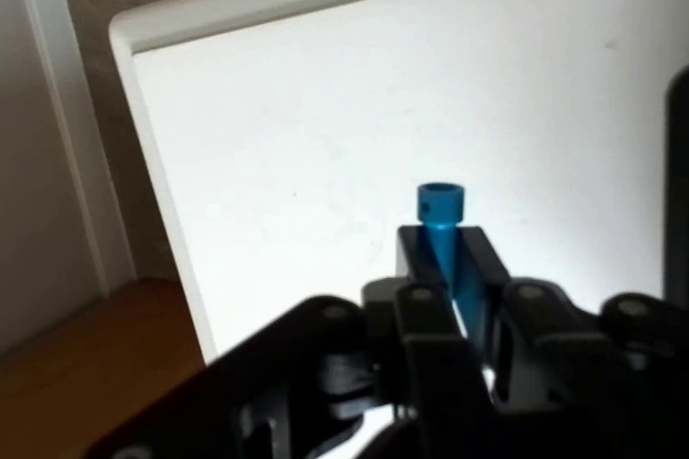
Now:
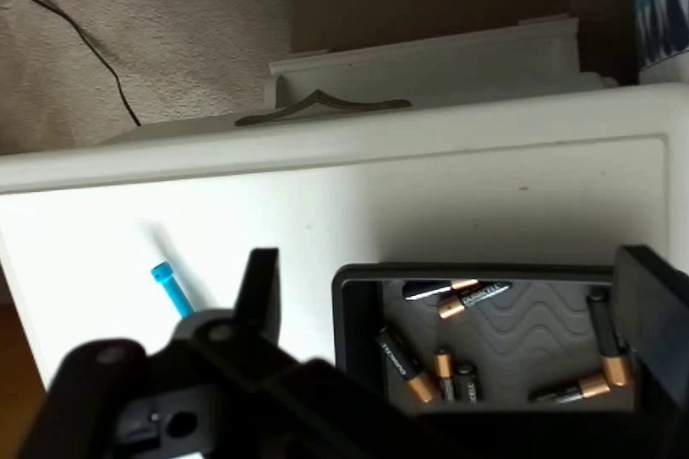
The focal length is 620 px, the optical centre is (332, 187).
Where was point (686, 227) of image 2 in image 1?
out of view
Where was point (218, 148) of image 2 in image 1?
out of view
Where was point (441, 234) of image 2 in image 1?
out of view
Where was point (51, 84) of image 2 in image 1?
hidden
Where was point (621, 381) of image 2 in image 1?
out of view
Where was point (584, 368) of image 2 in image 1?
out of view
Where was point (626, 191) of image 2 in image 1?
out of view
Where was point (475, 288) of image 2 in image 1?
out of view
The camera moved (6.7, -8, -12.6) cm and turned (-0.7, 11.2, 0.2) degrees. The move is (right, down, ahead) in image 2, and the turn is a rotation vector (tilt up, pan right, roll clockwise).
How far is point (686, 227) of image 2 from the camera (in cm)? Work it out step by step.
In image 1: out of view, so can't triangulate
Depth ≈ 32.3 cm
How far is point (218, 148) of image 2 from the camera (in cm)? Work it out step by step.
In image 1: out of view, so can't triangulate
Depth ≈ 37.4 cm
